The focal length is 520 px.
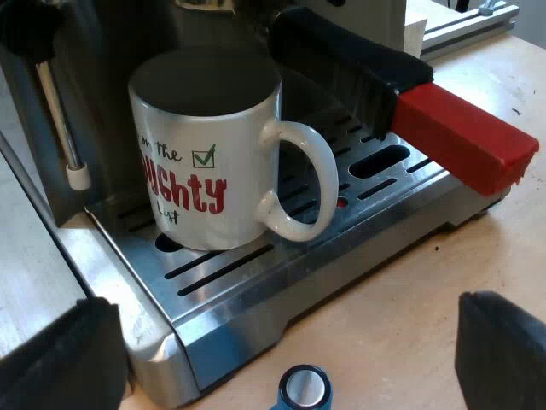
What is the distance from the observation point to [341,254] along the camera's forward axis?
325 millimetres

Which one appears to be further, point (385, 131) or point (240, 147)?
point (240, 147)

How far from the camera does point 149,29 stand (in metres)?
0.29

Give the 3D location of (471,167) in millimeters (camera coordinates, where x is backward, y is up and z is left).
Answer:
(-168, 16, -62)

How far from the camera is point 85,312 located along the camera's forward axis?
0.11 m

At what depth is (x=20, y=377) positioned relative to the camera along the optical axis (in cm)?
8.2

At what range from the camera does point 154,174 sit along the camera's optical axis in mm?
287

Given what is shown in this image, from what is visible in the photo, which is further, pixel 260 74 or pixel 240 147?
pixel 260 74

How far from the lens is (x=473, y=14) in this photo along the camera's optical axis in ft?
2.19

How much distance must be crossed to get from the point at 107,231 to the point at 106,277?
0.111 feet

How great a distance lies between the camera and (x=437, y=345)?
337 millimetres

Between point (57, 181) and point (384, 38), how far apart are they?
28.1cm

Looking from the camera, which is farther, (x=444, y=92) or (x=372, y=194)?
(x=372, y=194)

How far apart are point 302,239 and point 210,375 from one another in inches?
3.64

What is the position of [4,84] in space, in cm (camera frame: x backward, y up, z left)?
(-29.7, 7.6, 15.7)

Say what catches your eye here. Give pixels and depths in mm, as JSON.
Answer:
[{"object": "blue tamper", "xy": [304, 389], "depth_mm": 237}, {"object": "drip tray", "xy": [256, 295], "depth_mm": 295}, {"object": "mug", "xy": [209, 162], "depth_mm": 268}, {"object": "steam wand", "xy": [60, 111], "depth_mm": 284}, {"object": "wooden table", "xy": [409, 299], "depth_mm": 363}]

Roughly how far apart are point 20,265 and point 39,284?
21 millimetres

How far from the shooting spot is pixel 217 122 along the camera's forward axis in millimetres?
251
